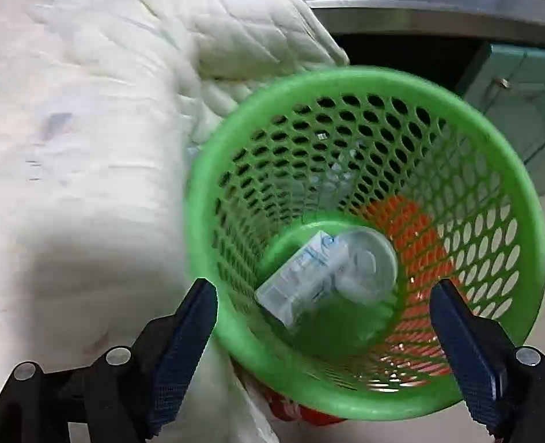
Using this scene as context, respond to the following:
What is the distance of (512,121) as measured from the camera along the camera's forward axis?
44.2cm

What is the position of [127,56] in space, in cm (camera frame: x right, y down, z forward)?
(-9.0, -9.5, 18.4)

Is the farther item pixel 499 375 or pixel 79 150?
pixel 79 150

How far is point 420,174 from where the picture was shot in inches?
13.73

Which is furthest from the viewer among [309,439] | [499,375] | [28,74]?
[309,439]

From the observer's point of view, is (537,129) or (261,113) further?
(537,129)

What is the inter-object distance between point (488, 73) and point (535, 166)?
0.496 m

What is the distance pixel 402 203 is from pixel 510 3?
267 millimetres

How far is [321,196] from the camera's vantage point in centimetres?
43.3

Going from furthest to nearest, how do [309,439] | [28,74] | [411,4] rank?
[309,439] → [411,4] → [28,74]

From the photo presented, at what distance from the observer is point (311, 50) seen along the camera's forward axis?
0.264m

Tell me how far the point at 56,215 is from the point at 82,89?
78 millimetres

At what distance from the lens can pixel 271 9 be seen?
223 millimetres

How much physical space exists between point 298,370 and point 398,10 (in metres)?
0.279

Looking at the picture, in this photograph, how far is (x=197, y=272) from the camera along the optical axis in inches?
8.10

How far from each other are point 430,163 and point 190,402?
0.307 meters

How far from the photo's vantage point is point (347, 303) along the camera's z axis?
1.437 feet

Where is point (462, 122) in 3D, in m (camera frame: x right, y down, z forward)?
(0.165, -0.086, 0.271)

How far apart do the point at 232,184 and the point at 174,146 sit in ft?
0.304

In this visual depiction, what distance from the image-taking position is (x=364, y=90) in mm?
287

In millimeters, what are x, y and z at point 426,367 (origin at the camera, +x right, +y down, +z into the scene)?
(114, 116, 240)

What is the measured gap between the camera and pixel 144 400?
0.072m

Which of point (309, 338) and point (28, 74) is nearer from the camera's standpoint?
point (28, 74)
